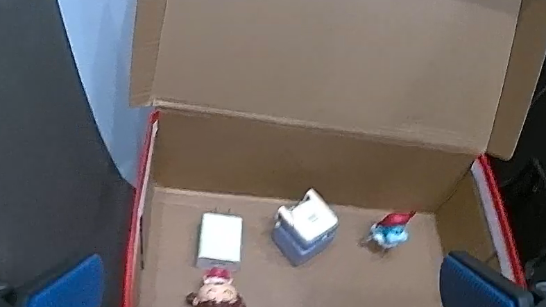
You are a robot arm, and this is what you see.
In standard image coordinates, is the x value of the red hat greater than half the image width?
yes
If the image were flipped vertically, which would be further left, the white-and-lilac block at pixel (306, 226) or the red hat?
the white-and-lilac block
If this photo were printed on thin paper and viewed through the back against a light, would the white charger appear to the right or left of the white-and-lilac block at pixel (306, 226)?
right
